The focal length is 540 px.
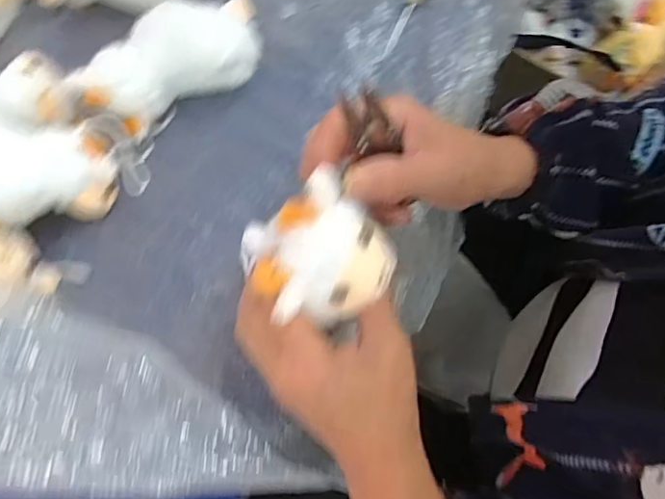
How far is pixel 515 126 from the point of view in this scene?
330 millimetres

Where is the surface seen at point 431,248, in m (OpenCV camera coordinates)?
(0.073, -0.001, 0.397)

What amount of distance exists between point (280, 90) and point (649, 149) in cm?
26.7

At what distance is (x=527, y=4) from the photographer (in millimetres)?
775

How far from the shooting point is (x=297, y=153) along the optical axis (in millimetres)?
407

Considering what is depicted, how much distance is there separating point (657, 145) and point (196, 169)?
319 mm

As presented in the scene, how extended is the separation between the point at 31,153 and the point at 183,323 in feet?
0.488

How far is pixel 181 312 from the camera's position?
373 millimetres

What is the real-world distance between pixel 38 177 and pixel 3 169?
0.066ft

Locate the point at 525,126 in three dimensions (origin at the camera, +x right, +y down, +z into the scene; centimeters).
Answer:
(11.9, -7.5, 32.5)

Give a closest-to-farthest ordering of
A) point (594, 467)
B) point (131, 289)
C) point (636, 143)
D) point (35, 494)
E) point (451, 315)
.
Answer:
point (594, 467), point (35, 494), point (636, 143), point (131, 289), point (451, 315)

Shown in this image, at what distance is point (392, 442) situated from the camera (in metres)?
0.281

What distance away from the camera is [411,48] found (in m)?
0.438

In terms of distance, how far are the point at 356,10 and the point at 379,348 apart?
298mm

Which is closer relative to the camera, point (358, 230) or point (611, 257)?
point (358, 230)

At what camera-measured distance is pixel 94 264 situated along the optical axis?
388 millimetres

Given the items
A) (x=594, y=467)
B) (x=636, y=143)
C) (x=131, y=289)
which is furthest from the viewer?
(x=131, y=289)

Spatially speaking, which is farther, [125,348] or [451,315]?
[451,315]

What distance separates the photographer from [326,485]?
0.319 metres

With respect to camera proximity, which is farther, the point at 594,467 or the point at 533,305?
the point at 533,305

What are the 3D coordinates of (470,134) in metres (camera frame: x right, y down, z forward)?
(0.082, -0.068, 0.316)

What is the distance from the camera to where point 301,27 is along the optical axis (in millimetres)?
445

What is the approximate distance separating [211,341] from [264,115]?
179mm
